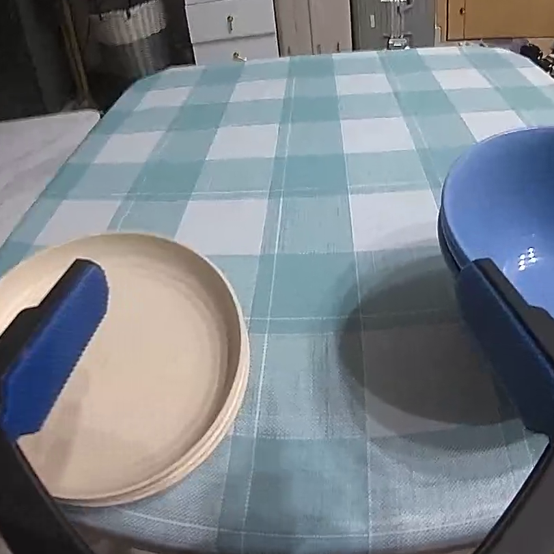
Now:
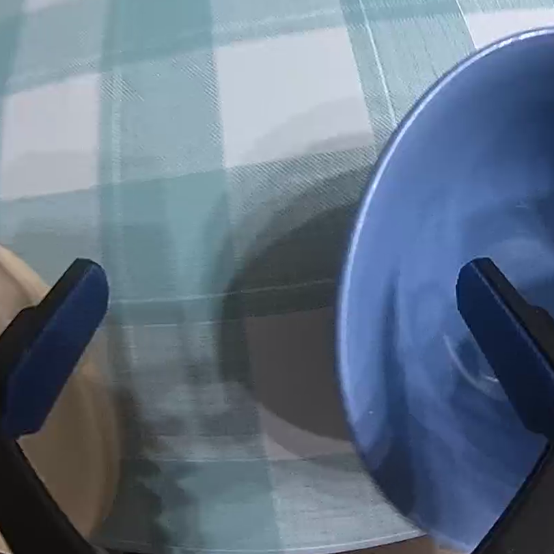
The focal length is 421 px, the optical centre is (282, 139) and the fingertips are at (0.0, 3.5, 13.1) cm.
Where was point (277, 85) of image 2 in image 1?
[388, 214]
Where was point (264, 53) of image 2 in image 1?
[379, 199]
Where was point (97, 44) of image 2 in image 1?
[265, 185]
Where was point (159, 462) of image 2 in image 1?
[271, 439]
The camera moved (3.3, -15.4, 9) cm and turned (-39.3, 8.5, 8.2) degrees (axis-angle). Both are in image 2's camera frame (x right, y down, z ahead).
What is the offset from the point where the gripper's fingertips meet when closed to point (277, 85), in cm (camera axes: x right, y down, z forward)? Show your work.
Same point in image 1: (388, 214)
Lens distortion: small
With the camera's turn undone = (388, 214) rotated by (39.3, -8.5, -8.2) degrees = (319, -108)
Shift in y = -108 - 85 = -193 px
Pixels from centre = -108 - 139 = -247 px
Depth = (focal length * move down - pixels from centre * move ahead) / shift = (421 * (-15.4) - (-247) * 9) / (-193) = (-6483.4 - (-2223)) / (-193) = -4260.4 / (-193) = 22.1 cm
Right of the camera = (x - centre x) * depth / focal length = (277 - 282) * 22.1 / 421 = -0.3 cm
Down from the camera = (y - centre y) * depth / focal length = (85 - 139) * 22.1 / 421 = -2.8 cm
From the fingertips = (right, down, depth) - fingertips = (-0.3, -2.8, 22.1) - (0.0, 3.5, 13.1) = (-0.3, -6.3, 9.0) cm
Between the fingers? no
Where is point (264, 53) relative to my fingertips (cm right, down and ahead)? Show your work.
Same point in image 1: (379, 199)
Lens distortion: small
With the camera's turn undone = (379, 199) rotated by (39.3, -8.5, -8.2) degrees = (308, -126)
Shift in y = -126 - 53 = -179 px
Pixels from centre = -126 - 139 = -265 px
Depth = (focal length * move down - pixels from centre * move ahead) / shift = (421 * (-15.4) - (-265) * 9) / (-179) = (-6483.4 - (-2385)) / (-179) = -4098.4 / (-179) = 22.9 cm
Right of the camera = (x - centre x) * depth / focal length = (264 - 282) * 22.9 / 421 = -1.0 cm
Down from the camera = (y - centre y) * depth / focal length = (53 - 139) * 22.9 / 421 = -4.7 cm
From the fingertips = (right, down, depth) - fingertips = (-1.0, -4.7, 22.9) - (0.0, 3.5, 13.1) = (-1.0, -8.2, 9.8) cm
Between the fingers? no
